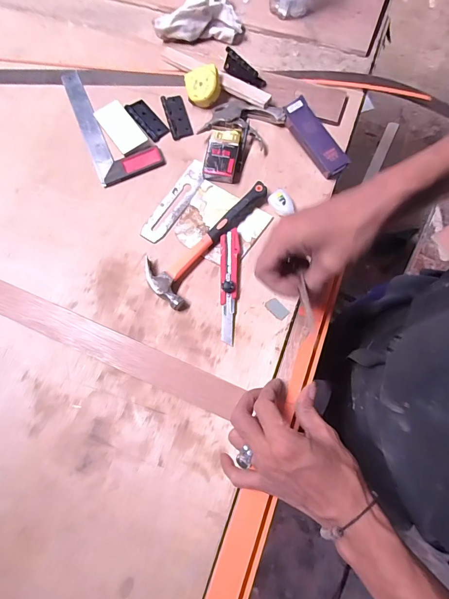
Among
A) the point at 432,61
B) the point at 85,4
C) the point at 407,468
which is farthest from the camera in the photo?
the point at 432,61

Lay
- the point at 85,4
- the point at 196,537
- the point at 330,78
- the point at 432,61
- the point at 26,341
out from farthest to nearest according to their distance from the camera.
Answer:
the point at 432,61, the point at 85,4, the point at 330,78, the point at 26,341, the point at 196,537

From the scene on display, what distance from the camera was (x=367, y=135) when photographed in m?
1.707

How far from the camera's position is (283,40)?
2.465 feet

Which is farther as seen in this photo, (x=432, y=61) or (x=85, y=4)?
(x=432, y=61)

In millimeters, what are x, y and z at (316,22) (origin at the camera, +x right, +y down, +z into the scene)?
(199, -598, 746)

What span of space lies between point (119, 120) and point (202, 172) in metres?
0.204

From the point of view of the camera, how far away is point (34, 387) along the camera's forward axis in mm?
557

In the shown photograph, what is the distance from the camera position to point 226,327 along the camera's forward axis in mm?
566

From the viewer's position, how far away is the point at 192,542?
0.490 metres

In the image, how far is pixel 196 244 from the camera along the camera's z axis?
1.954 feet

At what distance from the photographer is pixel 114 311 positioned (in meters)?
0.587

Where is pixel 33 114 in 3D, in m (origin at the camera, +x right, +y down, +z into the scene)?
(-0.398, -0.386, 0.719)

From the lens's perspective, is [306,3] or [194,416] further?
[306,3]

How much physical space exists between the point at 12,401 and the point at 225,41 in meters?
0.827

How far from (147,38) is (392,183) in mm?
756

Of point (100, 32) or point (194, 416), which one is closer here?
point (194, 416)

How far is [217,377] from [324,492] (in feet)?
0.874

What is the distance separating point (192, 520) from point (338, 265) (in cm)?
42.1

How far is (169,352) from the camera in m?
0.562

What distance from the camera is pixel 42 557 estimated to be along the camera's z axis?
18.99 inches

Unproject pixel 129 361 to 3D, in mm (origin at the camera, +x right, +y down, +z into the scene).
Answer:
(-153, 101, 556)

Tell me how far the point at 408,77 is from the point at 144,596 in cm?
234.9
